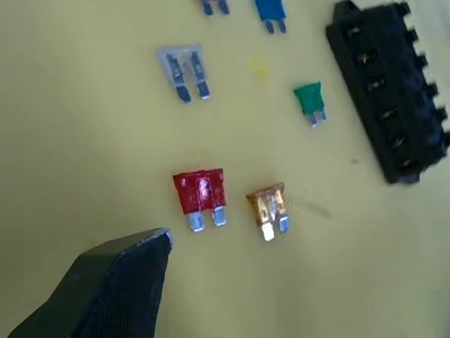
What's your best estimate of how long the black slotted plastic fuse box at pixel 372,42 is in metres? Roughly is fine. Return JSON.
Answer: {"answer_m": 0.09}
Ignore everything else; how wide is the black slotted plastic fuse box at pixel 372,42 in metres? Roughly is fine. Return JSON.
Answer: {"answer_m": 0.04}
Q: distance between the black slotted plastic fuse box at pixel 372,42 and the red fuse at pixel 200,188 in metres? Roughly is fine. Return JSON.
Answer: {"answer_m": 0.14}
